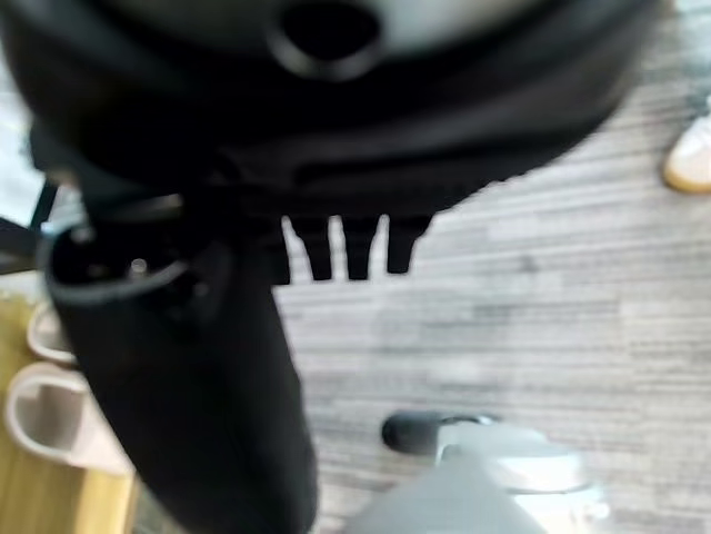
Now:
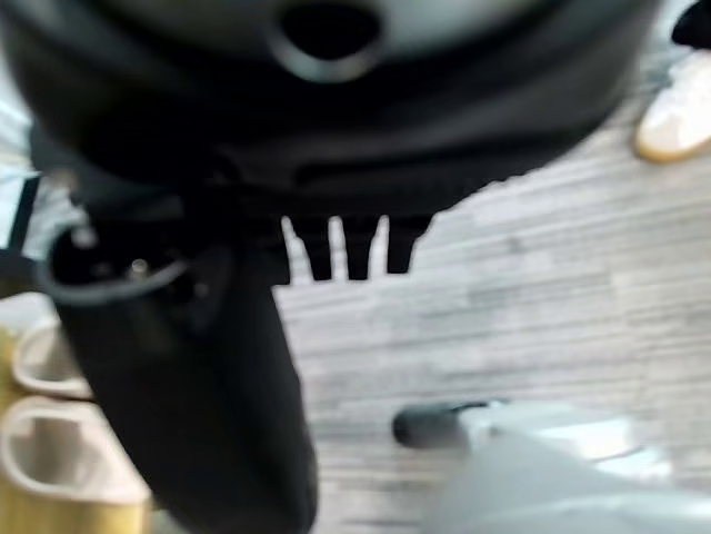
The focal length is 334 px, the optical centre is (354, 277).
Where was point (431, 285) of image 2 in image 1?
[437, 293]
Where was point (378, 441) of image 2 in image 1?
[366, 441]
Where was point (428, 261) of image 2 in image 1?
[436, 271]
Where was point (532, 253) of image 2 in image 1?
[543, 273]
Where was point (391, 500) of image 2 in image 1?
[371, 498]
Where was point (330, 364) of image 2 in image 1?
[328, 360]
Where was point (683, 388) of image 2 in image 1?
[679, 428]
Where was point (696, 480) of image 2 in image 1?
[678, 520]
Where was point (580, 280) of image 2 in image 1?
[588, 306]
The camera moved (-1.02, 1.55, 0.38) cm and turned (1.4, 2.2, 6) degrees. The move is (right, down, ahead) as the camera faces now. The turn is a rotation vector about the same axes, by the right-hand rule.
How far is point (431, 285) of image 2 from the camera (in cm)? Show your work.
Match in image 1: (437, 293)
Lens distortion: small
Without the rotation = (437, 293) rotated by (-1.4, -2.2, -6) degrees = (425, 293)
Shift in y = 293 − 285 = 8 px, too small to triangulate
Estimated depth ≈ 59.2 cm
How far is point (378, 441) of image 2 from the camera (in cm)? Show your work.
Match in image 1: (366, 441)
Lens distortion: small
Without the rotation = (366, 441) rotated by (-1.4, -2.2, -6) degrees = (371, 449)
Shift in y = 449 − 441 = 8 px, too small to triangulate
Estimated depth ≈ 55.3 cm
